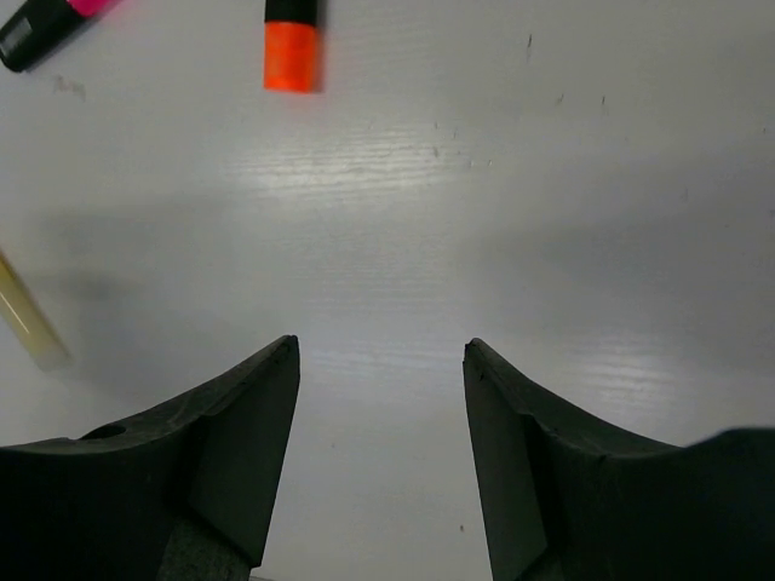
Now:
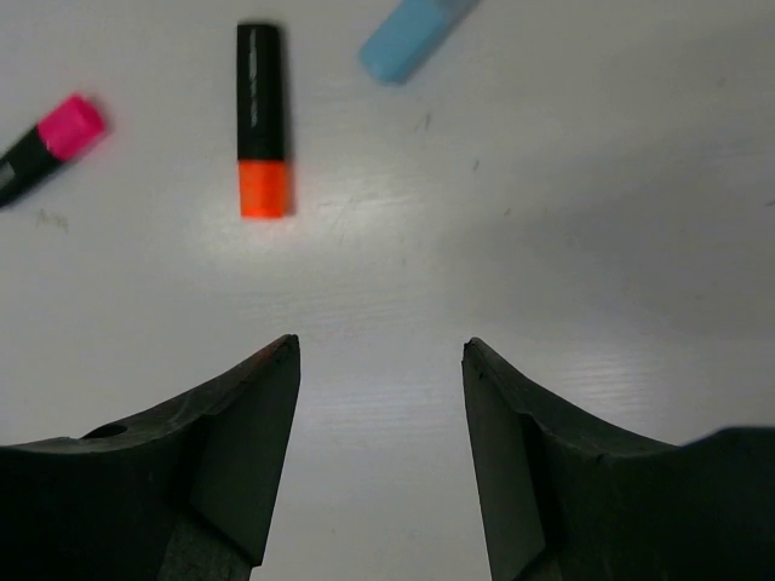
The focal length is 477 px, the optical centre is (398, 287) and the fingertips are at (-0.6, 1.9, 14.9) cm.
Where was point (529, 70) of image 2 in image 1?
out of view
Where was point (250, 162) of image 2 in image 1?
[277, 23]
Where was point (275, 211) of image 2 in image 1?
[301, 84]
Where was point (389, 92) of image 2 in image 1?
out of view
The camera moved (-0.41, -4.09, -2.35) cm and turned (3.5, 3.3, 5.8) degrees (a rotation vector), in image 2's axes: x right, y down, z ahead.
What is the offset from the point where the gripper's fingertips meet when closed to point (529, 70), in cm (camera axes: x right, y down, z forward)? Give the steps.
In image 1: out of view, so can't triangulate
Depth by eye ≈ 23.9 cm
Right of the camera = (x - centre x) × depth / focal length = (529 - 398) × 23.9 / 477 = 6.6 cm
Down from the camera = (y - centre y) × depth / focal length = (70 - 287) × 23.9 / 477 = -10.9 cm
Offset = (right, down, depth) - fingertips = (6.6, -10.9, 23.9) - (-0.6, 1.9, 14.9) = (7.2, -12.8, 9.0) cm
Would closing now pinch that exact spot? no
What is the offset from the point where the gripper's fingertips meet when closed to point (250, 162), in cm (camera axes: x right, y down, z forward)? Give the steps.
In image 1: (277, 23)
Lens distortion: small
Corrected for the turn = (277, 23) rotated by (-3.5, -3.3, -5.8) degrees = (227, 70)
Parallax in y = 70 - 162 = -92 px
Pixels from centre = 70 - 287 = -217 px
Depth = (focal length × move down - pixels from centre × move ahead) / parallax = (477 × (-4.09) - (-217) × (-2.35)) / (-92) = (-1950.93 - 509.95) / (-92) = -2460.88 / (-92) = 26.7 cm
Right of the camera = (x - centre x) × depth / focal length = (250 - 398) × 26.7 / 477 = -8.3 cm
Down from the camera = (y - centre y) × depth / focal length = (162 - 287) × 26.7 / 477 = -7.0 cm
Offset = (right, down, depth) - fingertips = (-8.3, -7.0, 26.7) - (-0.6, 1.9, 14.9) = (-7.7, -8.9, 11.8) cm
Would closing now pinch that exact spot? no
